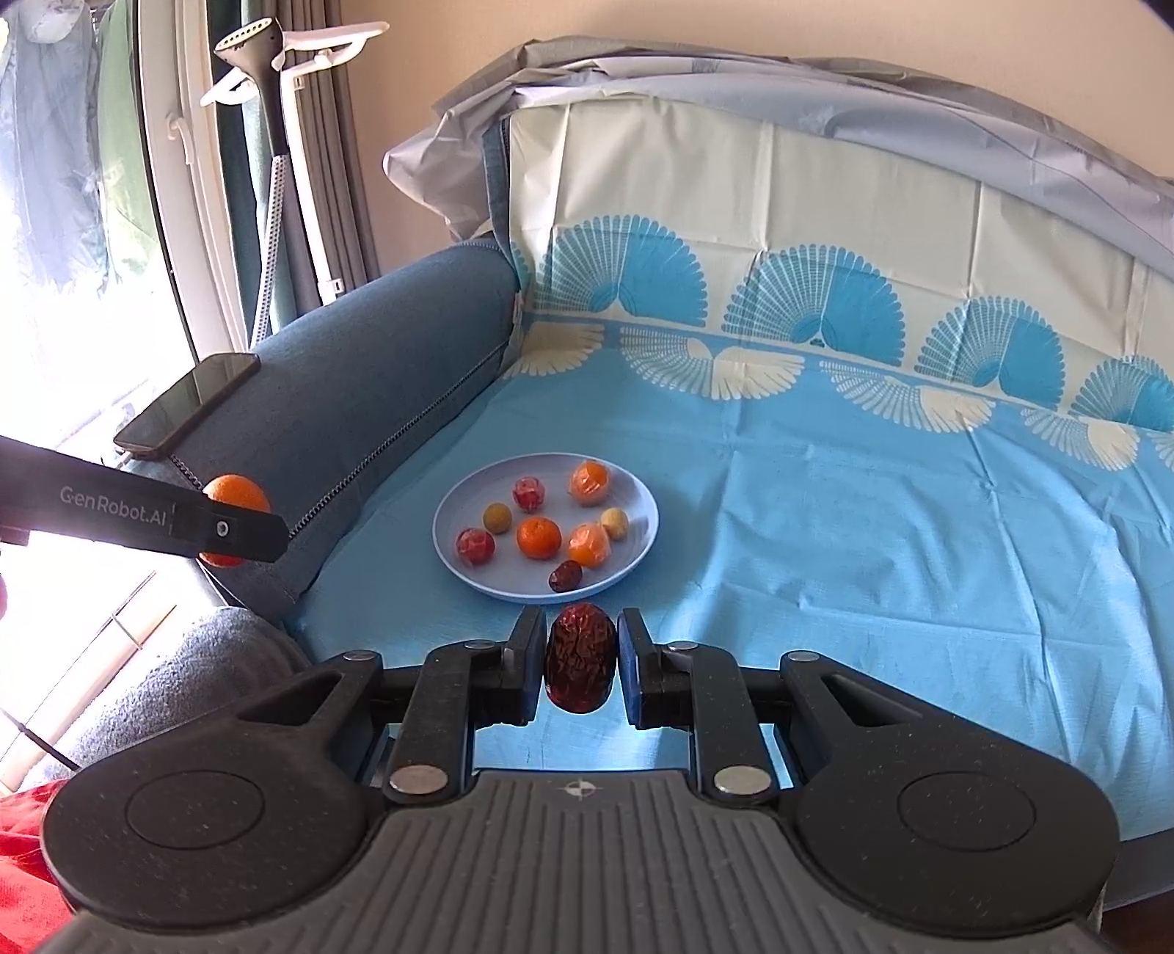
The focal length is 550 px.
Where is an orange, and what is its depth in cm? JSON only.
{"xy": [540, 538], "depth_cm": 45.9}
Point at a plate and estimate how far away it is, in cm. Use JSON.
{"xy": [511, 577], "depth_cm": 45.2}
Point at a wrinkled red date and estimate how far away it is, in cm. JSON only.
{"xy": [585, 643], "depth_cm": 12.2}
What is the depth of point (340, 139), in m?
0.919
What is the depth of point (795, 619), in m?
0.401
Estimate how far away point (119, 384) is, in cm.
111.8
